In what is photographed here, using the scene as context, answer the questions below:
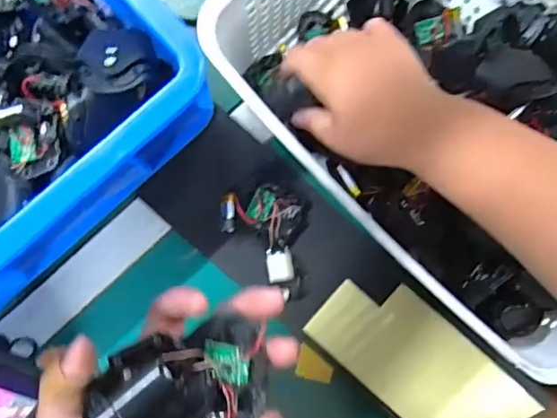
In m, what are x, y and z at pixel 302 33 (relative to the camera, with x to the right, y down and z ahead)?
(0.022, -0.149, 0.459)

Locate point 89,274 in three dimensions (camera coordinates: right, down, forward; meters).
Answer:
(-0.167, 0.059, 0.470)

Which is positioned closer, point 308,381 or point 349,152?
point 349,152

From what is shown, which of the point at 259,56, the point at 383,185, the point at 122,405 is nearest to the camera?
the point at 122,405

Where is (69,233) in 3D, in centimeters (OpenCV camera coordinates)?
(-17.7, 2.2, 45.7)

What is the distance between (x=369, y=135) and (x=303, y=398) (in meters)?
0.246

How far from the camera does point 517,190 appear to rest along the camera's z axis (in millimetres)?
296

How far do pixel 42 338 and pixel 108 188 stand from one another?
0.145 metres

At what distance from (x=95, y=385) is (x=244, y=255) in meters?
0.225

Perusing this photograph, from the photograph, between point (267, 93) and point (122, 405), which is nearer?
point (122, 405)

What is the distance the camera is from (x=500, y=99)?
0.388m

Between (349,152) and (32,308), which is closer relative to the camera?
(349,152)

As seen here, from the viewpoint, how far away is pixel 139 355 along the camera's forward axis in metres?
0.250

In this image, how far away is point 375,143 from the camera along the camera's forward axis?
35.5 centimetres

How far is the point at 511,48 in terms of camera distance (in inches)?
17.07

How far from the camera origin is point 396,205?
0.423 meters

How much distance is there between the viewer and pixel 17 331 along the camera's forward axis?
45.4 cm

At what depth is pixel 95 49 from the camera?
0.369 m

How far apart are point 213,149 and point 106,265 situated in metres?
0.140

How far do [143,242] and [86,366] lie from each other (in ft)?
0.759

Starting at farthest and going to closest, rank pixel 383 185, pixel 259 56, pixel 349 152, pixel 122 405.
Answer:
pixel 259 56 > pixel 383 185 > pixel 349 152 > pixel 122 405

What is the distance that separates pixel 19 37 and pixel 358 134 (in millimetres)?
303

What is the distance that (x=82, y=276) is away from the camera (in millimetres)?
469
